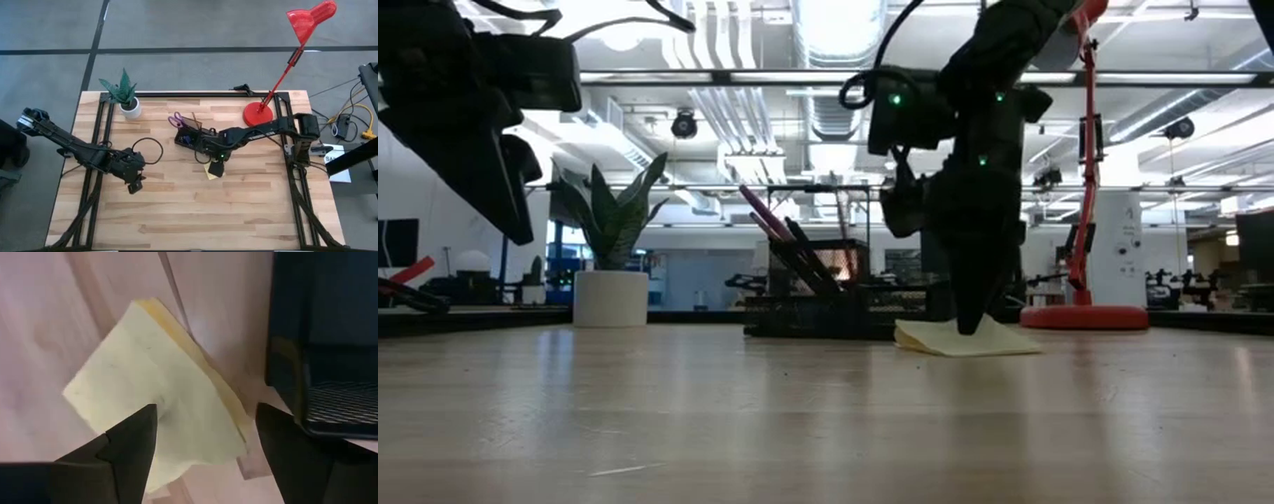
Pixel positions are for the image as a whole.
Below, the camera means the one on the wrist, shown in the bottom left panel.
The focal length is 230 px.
In the gripper's camera frame, the direction toward the black organizer @ column 346, row 357 is up.
To center on the black organizer @ column 346, row 357, the arm must translate right.
The camera is separated from the black organizer @ column 346, row 357 by 9.5 centimetres.
